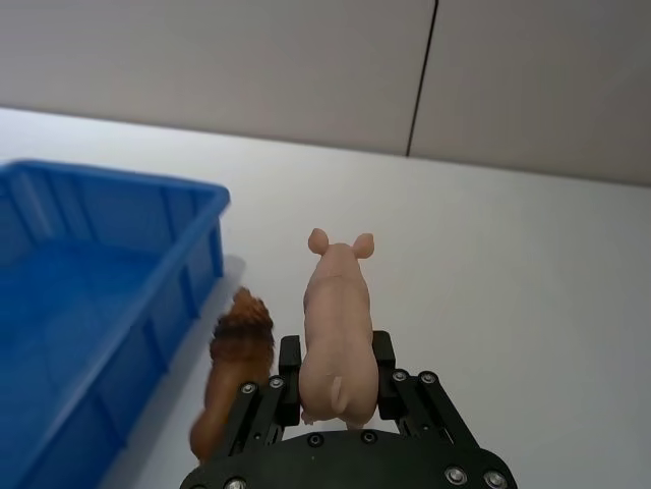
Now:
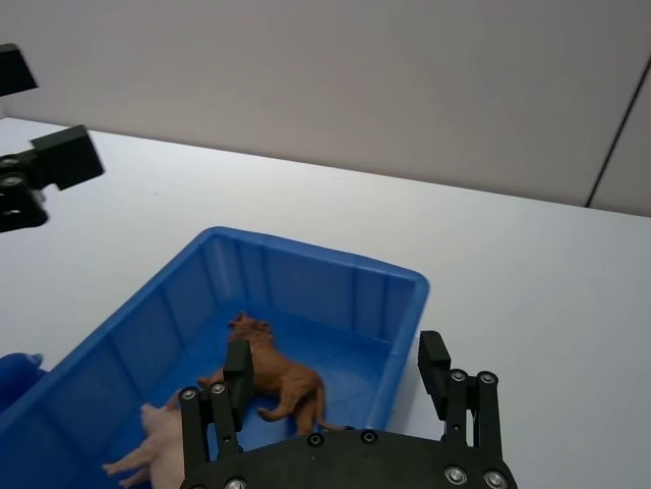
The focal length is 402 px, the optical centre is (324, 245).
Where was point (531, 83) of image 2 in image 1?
[345, 41]
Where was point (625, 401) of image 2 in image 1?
[405, 287]
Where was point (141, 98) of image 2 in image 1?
out of view
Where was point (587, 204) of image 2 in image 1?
[407, 154]
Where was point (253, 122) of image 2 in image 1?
[95, 85]
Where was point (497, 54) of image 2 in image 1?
[313, 14]
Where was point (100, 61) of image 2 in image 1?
out of view
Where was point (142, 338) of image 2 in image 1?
out of view
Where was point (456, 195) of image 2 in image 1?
[295, 148]
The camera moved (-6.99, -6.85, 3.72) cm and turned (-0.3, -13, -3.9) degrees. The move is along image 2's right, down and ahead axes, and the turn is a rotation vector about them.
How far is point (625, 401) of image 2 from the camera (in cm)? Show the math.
In image 1: (405, 287)
Lens distortion: small
With the camera's turn undone = (405, 287) rotated by (0.3, 13, 3.9) degrees = (503, 297)
Parallax in x = 503 - 625 = -122 px
Pixels from centre = 503 - 324 = 179 px
Depth = (focal length * move right - pixels from centre * move ahead) / parallax = (402 * (-6.99) - 179 * 3.72) / (-122) = (-2809.98 - 665.88) / (-122) = -3475.86 / (-122) = 28.5 cm
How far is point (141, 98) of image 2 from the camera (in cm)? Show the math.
In image 1: out of view, so can't triangulate
Depth by eye ~ 61.4 cm
